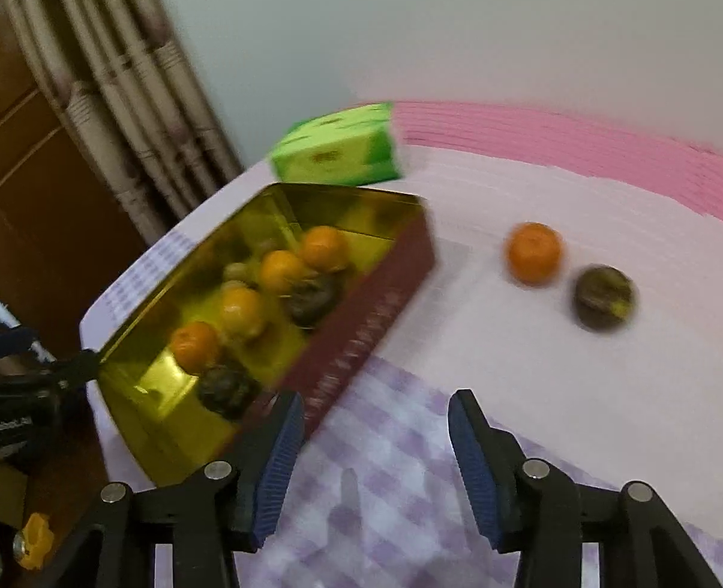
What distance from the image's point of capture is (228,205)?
457 millimetres

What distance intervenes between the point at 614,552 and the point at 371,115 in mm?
387

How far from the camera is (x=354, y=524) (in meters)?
0.155

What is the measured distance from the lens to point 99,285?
43.42 inches

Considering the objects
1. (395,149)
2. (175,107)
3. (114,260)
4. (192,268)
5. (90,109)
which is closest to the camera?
(192,268)

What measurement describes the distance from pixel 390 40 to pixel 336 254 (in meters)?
0.424

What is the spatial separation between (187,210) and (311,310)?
1053mm

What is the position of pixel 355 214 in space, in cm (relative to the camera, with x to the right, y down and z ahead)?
(-0.5, -6.6, 30.3)

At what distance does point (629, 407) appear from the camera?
146 mm

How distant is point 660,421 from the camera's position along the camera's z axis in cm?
13.3

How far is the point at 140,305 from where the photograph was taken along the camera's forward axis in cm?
26.5

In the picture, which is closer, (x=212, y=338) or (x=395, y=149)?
(x=212, y=338)

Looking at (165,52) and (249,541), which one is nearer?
(249,541)

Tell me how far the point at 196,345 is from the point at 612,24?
1.672ft

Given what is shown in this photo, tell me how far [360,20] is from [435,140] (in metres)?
0.282

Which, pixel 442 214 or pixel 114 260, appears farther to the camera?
pixel 114 260

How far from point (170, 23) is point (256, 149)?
1.776 feet

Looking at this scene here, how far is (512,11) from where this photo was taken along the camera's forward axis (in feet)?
1.066

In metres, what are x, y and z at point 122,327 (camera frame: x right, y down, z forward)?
(-0.193, 0.026, 0.253)

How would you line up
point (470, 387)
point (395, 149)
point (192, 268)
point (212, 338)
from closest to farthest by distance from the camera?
point (470, 387) < point (212, 338) < point (192, 268) < point (395, 149)

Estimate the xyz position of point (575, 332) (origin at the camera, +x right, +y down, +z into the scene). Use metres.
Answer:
(0.123, 0.022, 0.188)

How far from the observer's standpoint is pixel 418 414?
18.7 centimetres

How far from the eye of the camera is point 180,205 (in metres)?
1.077
